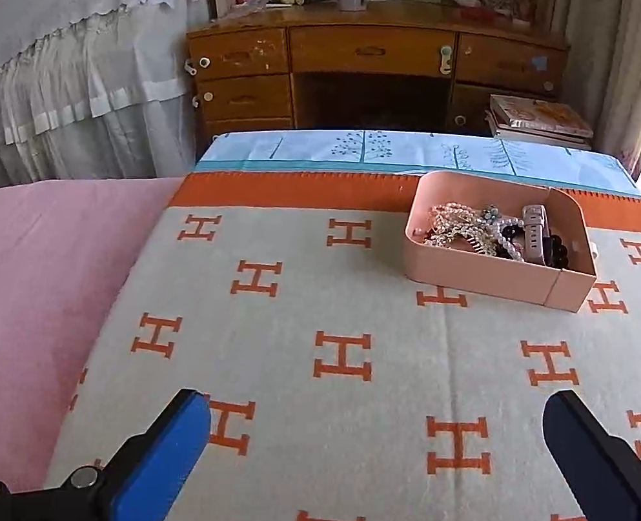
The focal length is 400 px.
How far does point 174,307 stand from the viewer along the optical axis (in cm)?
36.2

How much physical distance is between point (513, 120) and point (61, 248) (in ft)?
3.332

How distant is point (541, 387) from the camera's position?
264mm

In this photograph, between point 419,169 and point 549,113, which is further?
point 549,113

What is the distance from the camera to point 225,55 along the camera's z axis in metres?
1.116

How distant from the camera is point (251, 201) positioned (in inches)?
18.41

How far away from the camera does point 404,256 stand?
13.79 inches

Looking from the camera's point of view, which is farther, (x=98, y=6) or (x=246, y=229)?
(x=98, y=6)

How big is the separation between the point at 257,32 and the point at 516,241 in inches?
40.63

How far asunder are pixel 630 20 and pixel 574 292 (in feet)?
2.398

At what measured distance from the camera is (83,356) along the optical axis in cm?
47.8

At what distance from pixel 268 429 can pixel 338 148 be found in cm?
39.7

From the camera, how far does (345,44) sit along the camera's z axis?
3.411 feet

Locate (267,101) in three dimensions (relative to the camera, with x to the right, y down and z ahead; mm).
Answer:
(-183, -518, 1222)

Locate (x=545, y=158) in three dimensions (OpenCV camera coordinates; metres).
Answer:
(0.326, -0.156, 0.505)

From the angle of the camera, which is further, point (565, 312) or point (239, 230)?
point (239, 230)

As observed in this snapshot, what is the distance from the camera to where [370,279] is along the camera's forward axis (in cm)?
36.2

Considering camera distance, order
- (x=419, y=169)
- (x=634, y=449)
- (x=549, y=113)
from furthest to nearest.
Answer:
(x=549, y=113)
(x=419, y=169)
(x=634, y=449)

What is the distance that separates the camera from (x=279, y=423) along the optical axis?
0.891 feet

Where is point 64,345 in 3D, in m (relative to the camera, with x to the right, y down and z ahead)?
(-0.387, 0.118, 0.493)

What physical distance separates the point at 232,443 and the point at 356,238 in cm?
23.4

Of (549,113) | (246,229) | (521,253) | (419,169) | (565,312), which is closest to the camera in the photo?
(565,312)

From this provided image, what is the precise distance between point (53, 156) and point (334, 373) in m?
1.594
